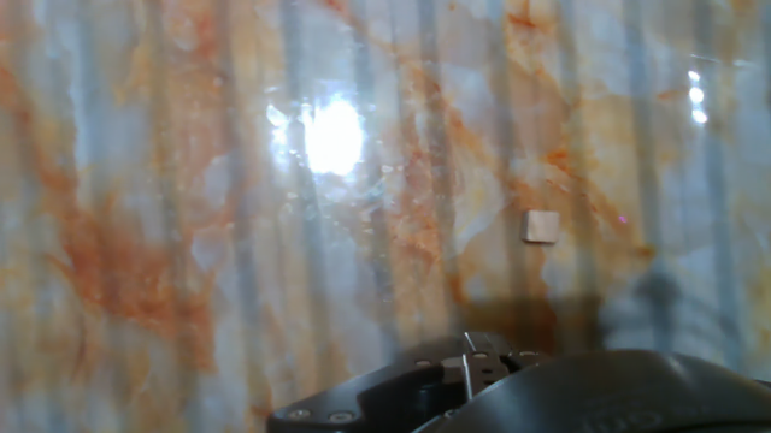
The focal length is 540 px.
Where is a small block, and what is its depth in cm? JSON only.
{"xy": [542, 220], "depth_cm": 34.5}
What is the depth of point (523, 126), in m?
0.36
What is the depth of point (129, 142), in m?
0.36
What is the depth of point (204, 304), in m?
0.36
